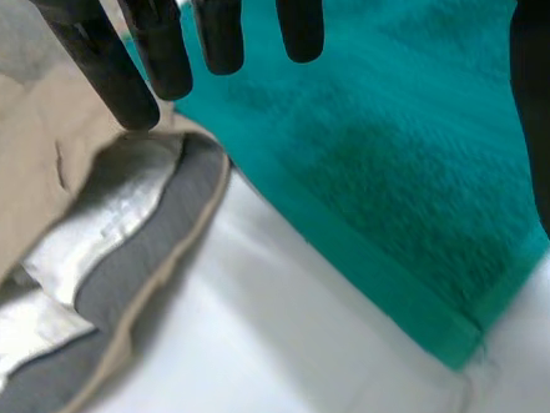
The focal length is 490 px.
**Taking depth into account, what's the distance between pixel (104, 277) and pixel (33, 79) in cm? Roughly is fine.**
42

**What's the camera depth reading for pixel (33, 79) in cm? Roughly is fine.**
57

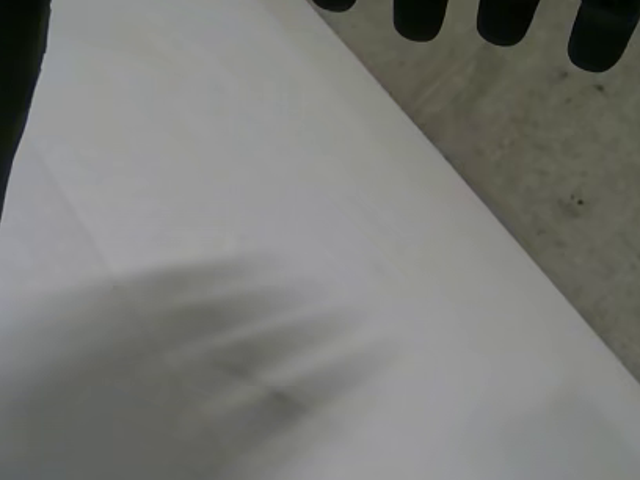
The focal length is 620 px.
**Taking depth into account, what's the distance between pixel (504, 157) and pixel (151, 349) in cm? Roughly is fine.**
55

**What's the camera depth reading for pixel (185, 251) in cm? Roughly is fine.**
28

